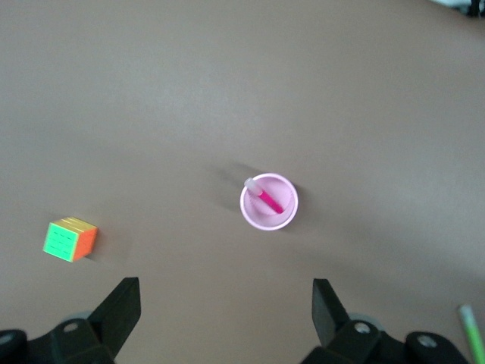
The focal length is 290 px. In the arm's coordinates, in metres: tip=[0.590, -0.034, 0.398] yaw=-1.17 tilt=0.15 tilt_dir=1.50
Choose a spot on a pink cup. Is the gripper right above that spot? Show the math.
Pink cup: at (258, 214)
Spot straight below the gripper: (266, 214)
Error right in the image: about -0.014 m
Error up in the image: about 0.001 m
Image right, in the arm's axes = (cos(yaw), sin(yaw)) = (cos(-1.17), sin(-1.17)) = (0.390, -0.921)
Image up, in the arm's axes = (-sin(yaw), cos(yaw)) = (0.921, 0.390)
Move = error right * image right + error up * image up = -0.014 * (0.390, -0.921) + 0.001 * (0.921, 0.390) = (-0.005, 0.013) m
Target = tip + move = (0.590, -0.034) + (-0.005, 0.013) = (0.585, -0.021) m
Length of the move = sqrt((-0.005)^2 + 0.013^2) = 0.014 m
Lined up (within 0.02 m)? 0.014 < 0.02, so yes
